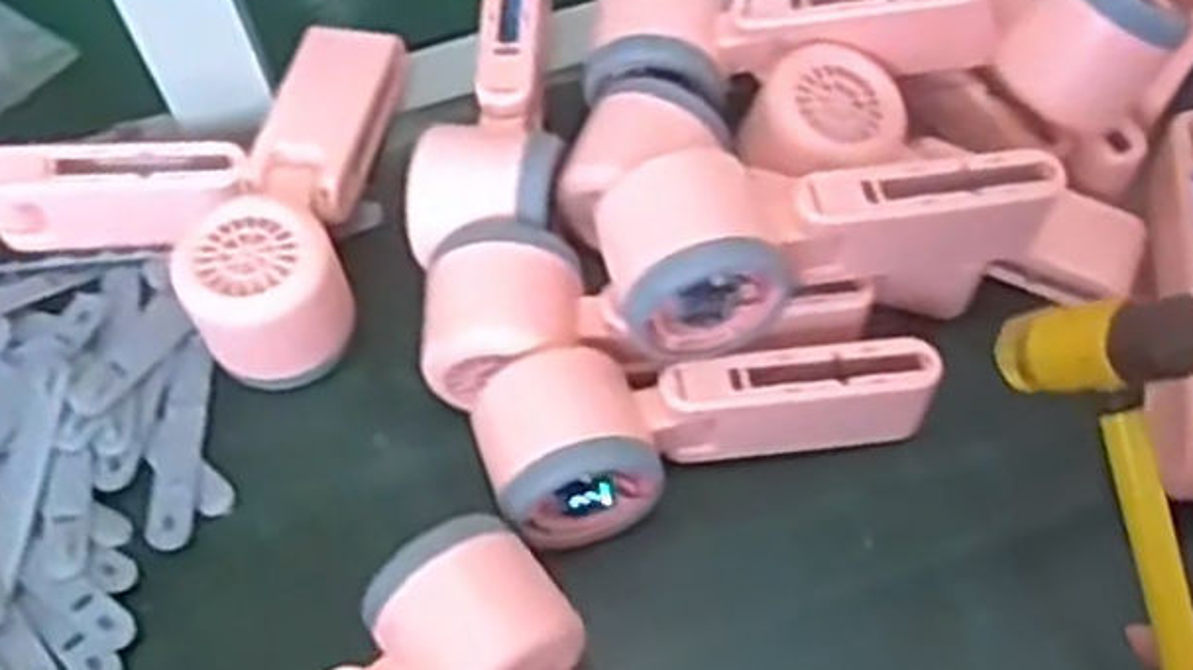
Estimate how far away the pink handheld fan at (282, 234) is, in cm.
54.5
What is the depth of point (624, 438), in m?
0.483
